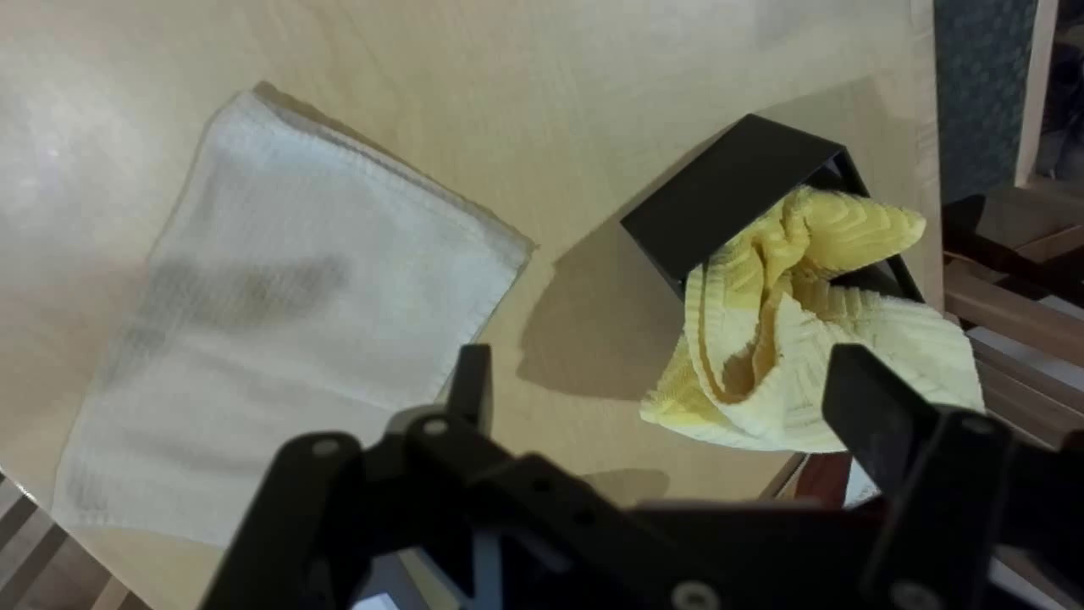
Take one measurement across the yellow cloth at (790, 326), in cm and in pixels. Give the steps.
Actual span ≈ 14.1 cm
Opposite edges: (760, 216), (825, 452)
Span in the image = √((825 - 760)² + (452 - 216)²) = 245 px
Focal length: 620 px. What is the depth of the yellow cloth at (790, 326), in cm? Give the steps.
Depth = focal length · actual span / span in the image = 620 · 14.1 / 245 = 35.7 cm
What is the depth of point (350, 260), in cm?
42.9
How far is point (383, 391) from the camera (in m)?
0.48
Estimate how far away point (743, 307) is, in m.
0.36
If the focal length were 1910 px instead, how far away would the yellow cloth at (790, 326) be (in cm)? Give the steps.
Depth = focal length · actual span / span in the image = 1910 · 14.1 / 245 = 109.9 cm
